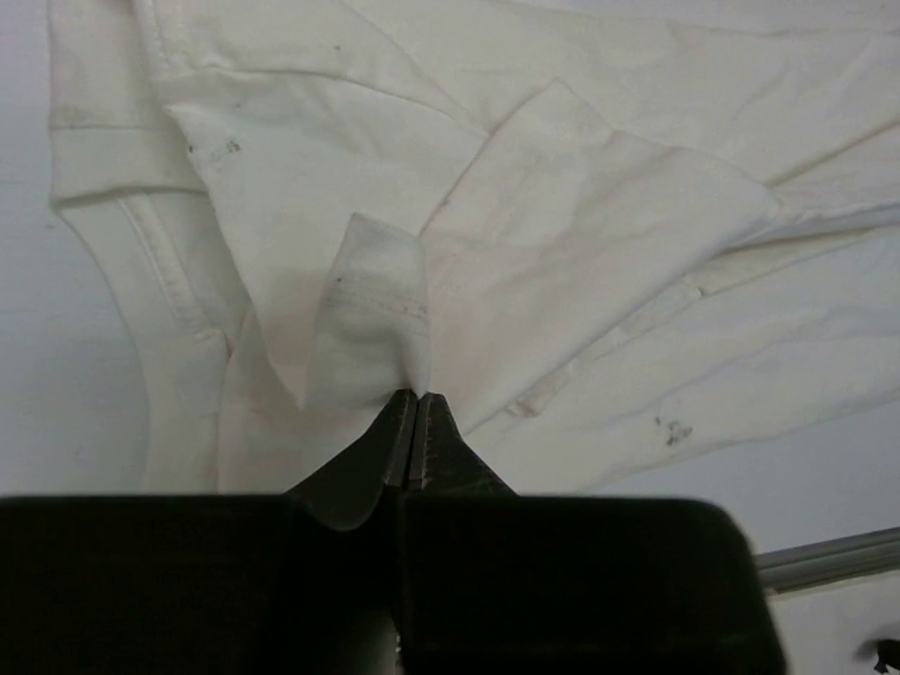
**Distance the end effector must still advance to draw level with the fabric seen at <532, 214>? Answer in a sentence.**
In the gripper's forward direction, the gap from the tips to the fabric seen at <532, 214> measures 100 millimeters.

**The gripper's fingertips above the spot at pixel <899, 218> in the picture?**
No.

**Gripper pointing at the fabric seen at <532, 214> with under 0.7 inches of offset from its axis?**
No.

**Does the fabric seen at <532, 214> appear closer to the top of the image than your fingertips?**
Yes.

